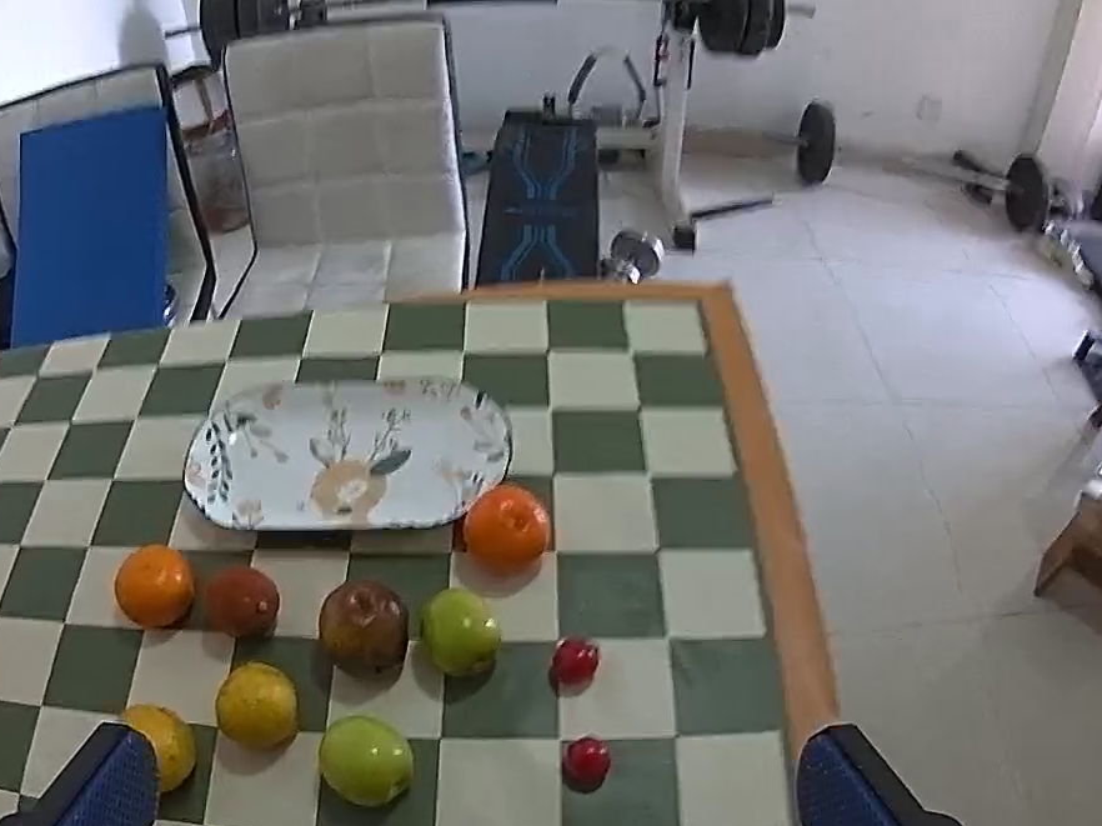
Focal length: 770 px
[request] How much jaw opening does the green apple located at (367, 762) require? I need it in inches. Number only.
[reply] 2.5
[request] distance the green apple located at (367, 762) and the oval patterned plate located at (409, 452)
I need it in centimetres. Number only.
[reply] 28.2
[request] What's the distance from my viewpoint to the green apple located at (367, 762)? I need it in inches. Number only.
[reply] 18.4
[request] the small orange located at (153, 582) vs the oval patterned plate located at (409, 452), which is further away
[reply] oval patterned plate
